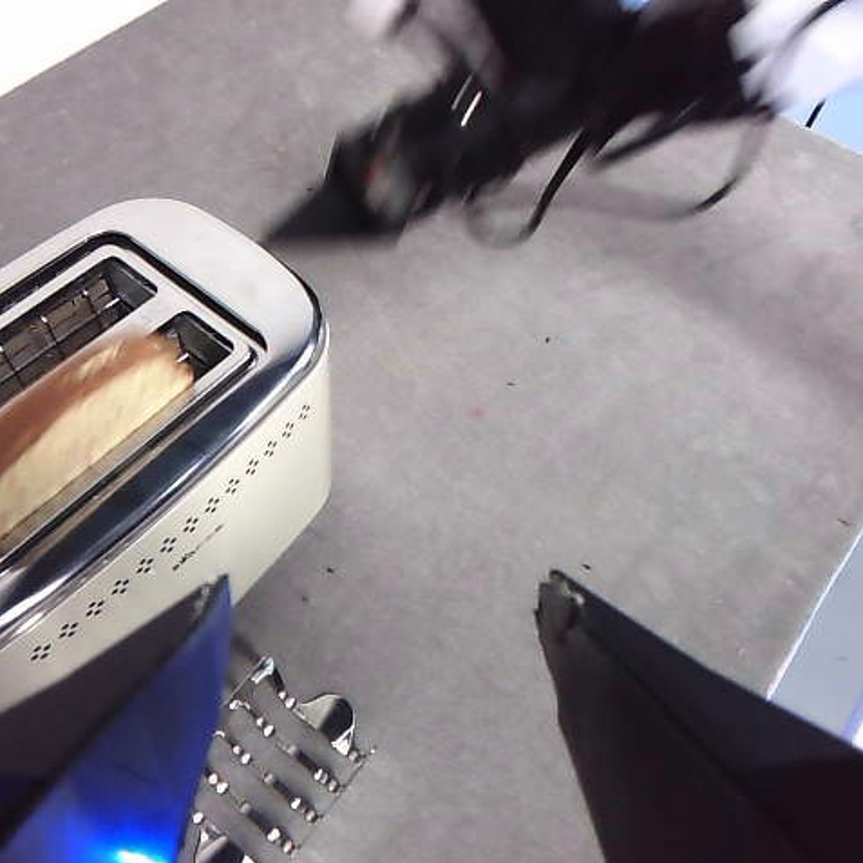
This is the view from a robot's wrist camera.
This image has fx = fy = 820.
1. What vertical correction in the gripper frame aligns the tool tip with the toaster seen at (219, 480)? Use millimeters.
79 millimeters down
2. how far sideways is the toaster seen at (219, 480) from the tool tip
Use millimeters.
77 millimeters left
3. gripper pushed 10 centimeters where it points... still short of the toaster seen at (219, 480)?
yes
